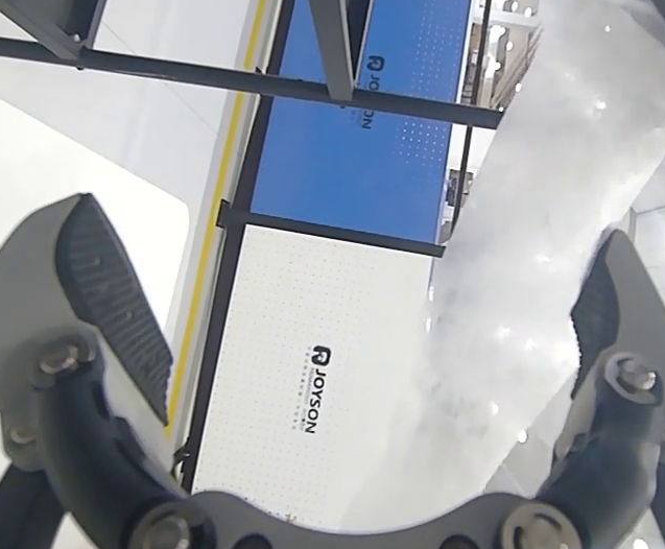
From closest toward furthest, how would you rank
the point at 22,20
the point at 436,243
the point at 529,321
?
the point at 529,321 < the point at 22,20 < the point at 436,243

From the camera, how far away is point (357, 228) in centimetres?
246.2

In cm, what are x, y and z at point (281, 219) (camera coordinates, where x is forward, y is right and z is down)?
(248.8, -24.9, -27.4)

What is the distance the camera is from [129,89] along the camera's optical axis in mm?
1427

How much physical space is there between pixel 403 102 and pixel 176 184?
5.002ft

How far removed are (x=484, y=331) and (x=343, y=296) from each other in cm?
235.2

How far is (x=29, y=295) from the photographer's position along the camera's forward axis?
88 millimetres

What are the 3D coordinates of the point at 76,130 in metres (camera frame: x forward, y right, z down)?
(1.245, -0.650, -0.362)

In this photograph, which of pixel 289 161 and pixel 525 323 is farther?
pixel 289 161

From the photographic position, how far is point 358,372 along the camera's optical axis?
245.3 cm

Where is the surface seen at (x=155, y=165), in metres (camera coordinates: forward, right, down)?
(1.717, -0.614, -0.377)

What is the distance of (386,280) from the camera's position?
2.446 m

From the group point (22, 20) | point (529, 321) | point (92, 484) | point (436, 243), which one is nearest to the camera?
point (92, 484)

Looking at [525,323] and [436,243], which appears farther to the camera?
[436,243]

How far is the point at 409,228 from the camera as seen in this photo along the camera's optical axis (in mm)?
2441

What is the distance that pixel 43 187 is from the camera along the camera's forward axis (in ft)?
1.011

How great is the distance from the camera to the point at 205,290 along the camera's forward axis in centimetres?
247.1

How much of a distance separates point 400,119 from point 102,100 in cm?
152.6

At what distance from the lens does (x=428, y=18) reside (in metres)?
2.366

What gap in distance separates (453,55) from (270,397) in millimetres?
1901

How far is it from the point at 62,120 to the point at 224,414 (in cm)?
168.1

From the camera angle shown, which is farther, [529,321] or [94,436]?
[529,321]

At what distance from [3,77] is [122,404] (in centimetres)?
117.6
